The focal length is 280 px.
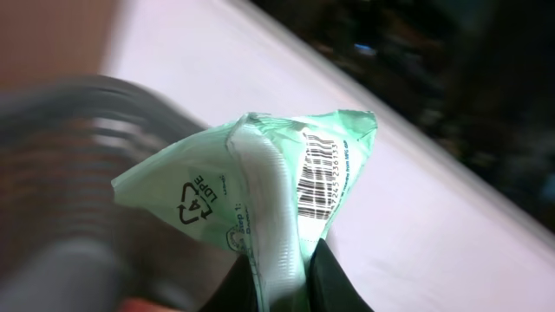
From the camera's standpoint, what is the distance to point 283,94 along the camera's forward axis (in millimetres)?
447

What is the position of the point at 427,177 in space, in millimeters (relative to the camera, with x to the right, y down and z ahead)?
(240, 33, 456)

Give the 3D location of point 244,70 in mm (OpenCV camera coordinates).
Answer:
(-54, -136, 443)

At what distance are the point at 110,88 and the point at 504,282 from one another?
686mm

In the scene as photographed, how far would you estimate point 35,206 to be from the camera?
28.2cm

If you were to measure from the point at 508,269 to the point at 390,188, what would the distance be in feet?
0.858

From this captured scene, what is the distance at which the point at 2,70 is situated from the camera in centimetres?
33.0

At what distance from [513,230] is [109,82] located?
0.619 m

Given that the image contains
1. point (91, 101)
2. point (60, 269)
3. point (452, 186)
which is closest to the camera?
point (91, 101)

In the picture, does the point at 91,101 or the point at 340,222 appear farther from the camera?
the point at 340,222

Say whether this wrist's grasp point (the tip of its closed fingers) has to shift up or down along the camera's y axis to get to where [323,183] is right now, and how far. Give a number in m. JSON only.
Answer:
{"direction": "up", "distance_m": 0.026}

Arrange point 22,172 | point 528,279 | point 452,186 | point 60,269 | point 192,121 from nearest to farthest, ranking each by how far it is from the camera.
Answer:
point 22,172, point 192,121, point 60,269, point 452,186, point 528,279

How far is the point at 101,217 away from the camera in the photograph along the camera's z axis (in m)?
0.377

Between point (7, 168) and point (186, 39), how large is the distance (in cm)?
30.4

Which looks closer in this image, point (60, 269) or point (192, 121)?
point (192, 121)

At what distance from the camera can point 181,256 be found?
1.288ft

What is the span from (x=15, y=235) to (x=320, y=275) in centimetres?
35.0

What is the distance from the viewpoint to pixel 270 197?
0.226ft

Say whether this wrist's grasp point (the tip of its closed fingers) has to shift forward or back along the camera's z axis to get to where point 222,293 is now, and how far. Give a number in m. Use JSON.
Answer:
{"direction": "back", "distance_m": 0.032}

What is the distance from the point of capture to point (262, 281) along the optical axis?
0.228 ft

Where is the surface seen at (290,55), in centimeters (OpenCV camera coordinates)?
(1.7, -15.2, 41.9)

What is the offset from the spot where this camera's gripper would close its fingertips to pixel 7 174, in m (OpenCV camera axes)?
(-0.220, -0.019, 0.131)

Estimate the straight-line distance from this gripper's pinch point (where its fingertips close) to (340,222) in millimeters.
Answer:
457

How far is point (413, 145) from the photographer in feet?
1.458

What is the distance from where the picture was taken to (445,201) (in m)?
0.465

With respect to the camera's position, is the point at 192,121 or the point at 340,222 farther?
the point at 340,222

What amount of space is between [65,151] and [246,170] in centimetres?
28.7
